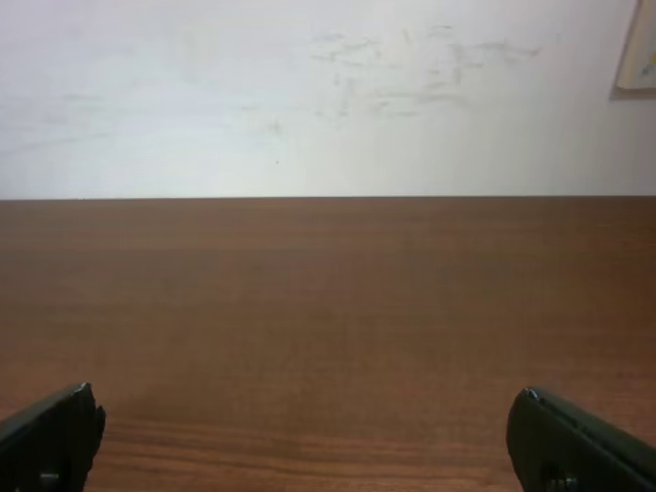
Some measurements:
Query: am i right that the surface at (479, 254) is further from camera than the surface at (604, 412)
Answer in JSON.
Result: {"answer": true}
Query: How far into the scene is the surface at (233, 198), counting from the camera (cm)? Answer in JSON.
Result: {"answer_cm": 62.5}
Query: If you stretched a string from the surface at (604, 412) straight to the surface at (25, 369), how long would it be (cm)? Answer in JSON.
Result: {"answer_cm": 42.9}
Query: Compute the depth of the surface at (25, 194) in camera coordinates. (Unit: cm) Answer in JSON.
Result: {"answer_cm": 63.4}
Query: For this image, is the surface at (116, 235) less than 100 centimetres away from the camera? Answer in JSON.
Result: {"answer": true}
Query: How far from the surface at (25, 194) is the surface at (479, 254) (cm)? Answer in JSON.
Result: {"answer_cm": 63.7}
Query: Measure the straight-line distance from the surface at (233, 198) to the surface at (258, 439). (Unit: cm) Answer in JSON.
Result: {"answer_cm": 40.0}
